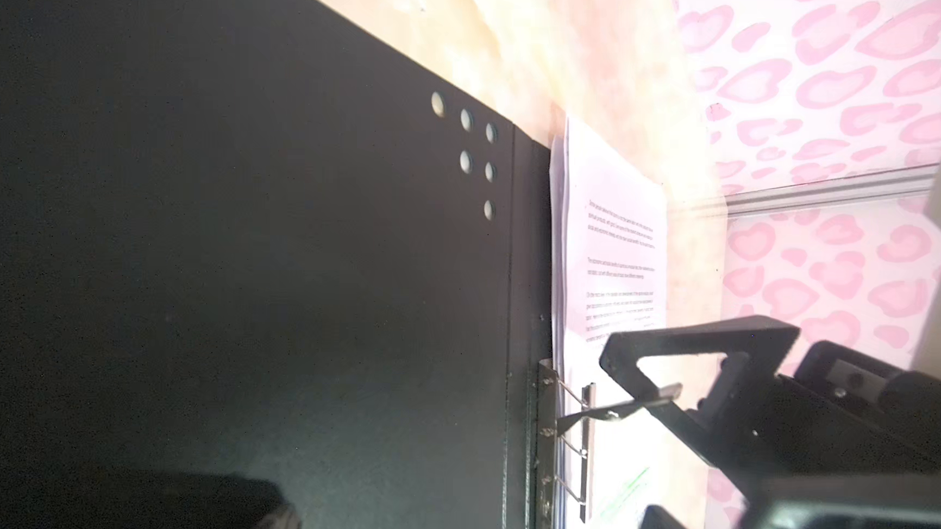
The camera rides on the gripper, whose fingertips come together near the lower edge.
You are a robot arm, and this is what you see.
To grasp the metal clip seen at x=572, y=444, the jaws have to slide right.
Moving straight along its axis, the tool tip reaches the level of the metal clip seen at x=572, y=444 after 0.10 metres.
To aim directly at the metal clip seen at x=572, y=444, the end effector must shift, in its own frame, down.
